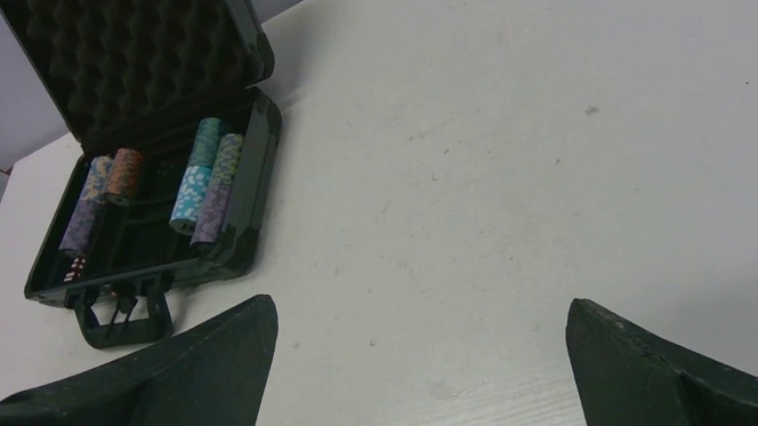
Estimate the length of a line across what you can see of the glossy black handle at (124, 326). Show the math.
True span ≈ 5.0 cm
Edge pixels: (121, 299), (127, 344)
Apparent span = √((127 - 121)² + (344 - 299)²) = 45 px
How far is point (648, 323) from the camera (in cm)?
31.9
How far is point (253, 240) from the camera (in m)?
0.50
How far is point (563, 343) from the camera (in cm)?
33.8
